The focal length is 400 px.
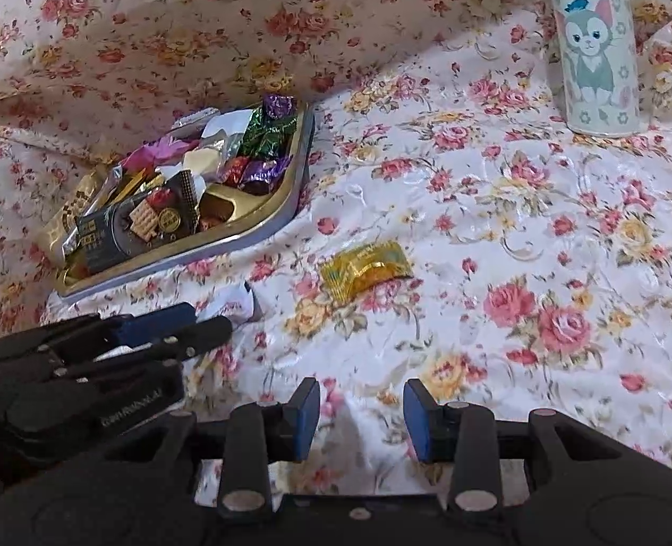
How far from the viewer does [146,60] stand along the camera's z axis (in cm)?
33.8

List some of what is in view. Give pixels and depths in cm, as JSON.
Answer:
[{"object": "tray", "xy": [298, 176], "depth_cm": 30.6}, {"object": "bottle", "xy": [599, 48], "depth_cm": 20.5}, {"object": "gold snack", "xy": [365, 269], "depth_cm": 23.5}]

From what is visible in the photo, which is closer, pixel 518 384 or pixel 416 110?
pixel 518 384

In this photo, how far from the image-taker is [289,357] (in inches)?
9.13

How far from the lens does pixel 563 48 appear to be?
0.773ft

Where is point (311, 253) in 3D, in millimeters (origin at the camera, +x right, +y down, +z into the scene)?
(-17, -14, 273)

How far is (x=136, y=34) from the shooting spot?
297mm

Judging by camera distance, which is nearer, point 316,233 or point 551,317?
point 551,317

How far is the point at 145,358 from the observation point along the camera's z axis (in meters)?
0.176

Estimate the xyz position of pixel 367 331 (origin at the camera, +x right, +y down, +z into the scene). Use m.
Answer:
(0.018, 0.033, 0.225)

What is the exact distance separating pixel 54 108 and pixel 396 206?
44.9 centimetres

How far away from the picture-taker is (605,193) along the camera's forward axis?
0.694 ft

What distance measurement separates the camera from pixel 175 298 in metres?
0.308

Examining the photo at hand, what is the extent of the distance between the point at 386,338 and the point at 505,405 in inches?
2.99

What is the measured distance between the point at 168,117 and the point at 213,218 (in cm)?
21.2

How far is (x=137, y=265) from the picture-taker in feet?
1.024

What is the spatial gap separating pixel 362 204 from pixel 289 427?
21.0cm

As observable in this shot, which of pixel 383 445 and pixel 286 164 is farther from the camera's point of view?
pixel 286 164
